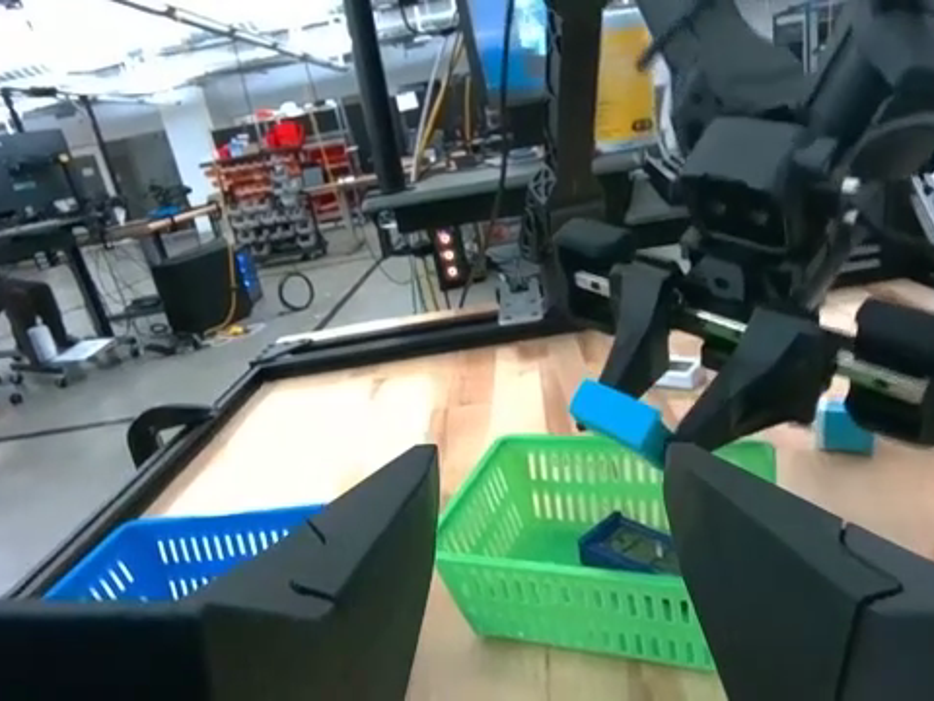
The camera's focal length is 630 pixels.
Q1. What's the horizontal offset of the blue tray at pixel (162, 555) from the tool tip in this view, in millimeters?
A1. left by 197

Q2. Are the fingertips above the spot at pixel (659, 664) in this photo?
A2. yes

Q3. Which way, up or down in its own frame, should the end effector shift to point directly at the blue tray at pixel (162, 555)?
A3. down

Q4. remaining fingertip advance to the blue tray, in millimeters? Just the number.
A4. 191

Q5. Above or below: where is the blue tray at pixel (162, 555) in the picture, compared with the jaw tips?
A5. below

